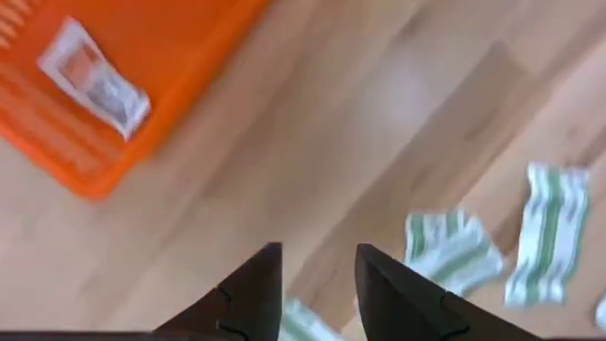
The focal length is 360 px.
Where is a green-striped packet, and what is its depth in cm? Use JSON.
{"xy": [558, 204], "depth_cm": 20.2}
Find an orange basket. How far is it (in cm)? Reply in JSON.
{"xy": [167, 40], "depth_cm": 18.9}
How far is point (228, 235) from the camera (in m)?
0.204
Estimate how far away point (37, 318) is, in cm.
20.8
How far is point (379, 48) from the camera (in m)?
0.194
